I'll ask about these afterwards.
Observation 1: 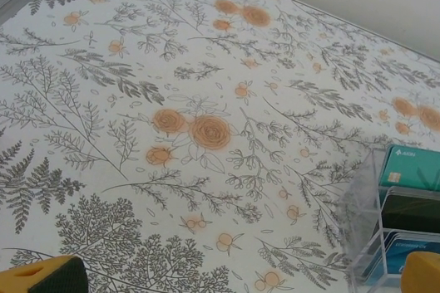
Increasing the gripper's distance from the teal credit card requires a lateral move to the left.
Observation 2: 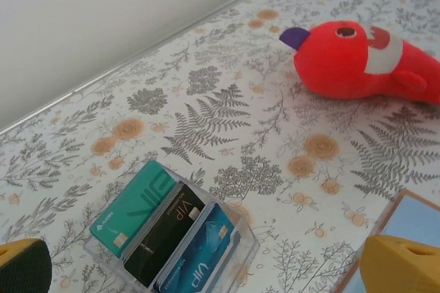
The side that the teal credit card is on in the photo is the left.
